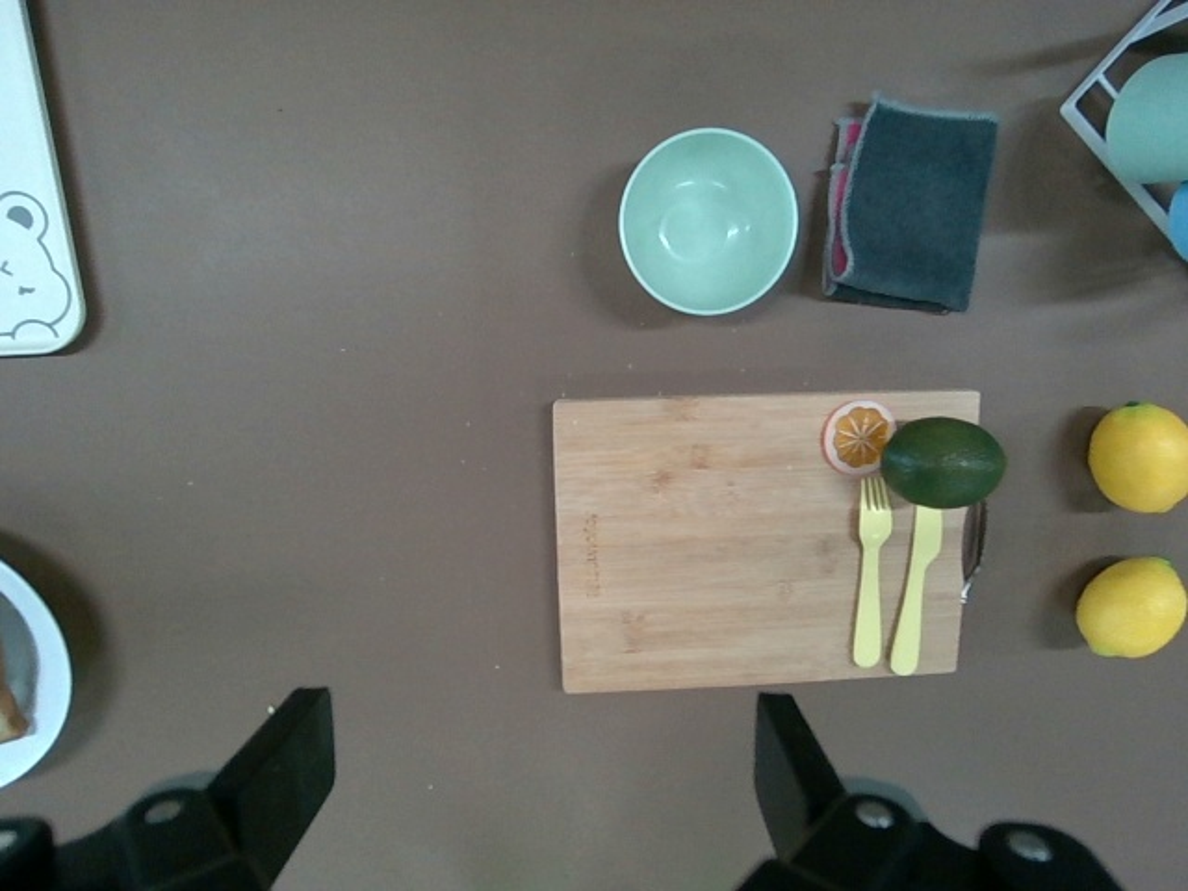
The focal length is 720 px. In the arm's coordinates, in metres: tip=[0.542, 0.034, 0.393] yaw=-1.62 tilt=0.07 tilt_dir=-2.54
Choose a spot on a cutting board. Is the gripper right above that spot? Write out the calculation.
Cutting board: at (708, 520)
Where the gripper would land: (558, 443)
Offset right in the image ≈ 0.114 m
Offset up in the image ≈ -0.063 m
Image right, in the arm's axes = (cos(yaw), sin(yaw)) = (cos(-1.62), sin(-1.62)) = (-0.049, -0.999)
Image up, in the arm's axes = (-sin(yaw), cos(yaw)) = (0.999, -0.049)
Move = offset right × image right + offset up × image up = 0.114 × (-0.049, -0.999) + (-0.063) × (0.999, -0.049) = (-0.069, -0.111) m
New position = tip + move = (0.542, 0.034) + (-0.069, -0.111) = (0.473, -0.077) m
Length of the move = √((-0.069)² + (-0.111)²) = 0.131 m
Lined up (within 0.02 m)? 0.131 ≥ 0.02, so no
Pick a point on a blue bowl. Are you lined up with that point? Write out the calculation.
Blue bowl: at (708, 212)
Where the gripper would land: (558, 443)
Offset right in the image ≈ 0.111 m
Offset up in the image ≈ 0.166 m
Image right, in the arm's axes = (cos(yaw), sin(yaw)) = (cos(-1.62), sin(-1.62)) = (-0.049, -0.999)
Image up, in the arm's axes = (-sin(yaw), cos(yaw)) = (0.999, -0.049)
Move = offset right × image right + offset up × image up = 0.111 × (-0.049, -0.999) + 0.166 × (0.999, -0.049) = (0.160, -0.119) m
New position = tip + move = (0.542, 0.034) + (0.160, -0.119) = (0.702, -0.085) m
Length of the move = √(0.160² + (-0.119)²) = 0.199 m
Lined up (within 0.02 m)? 0.199 ≥ 0.02, so no
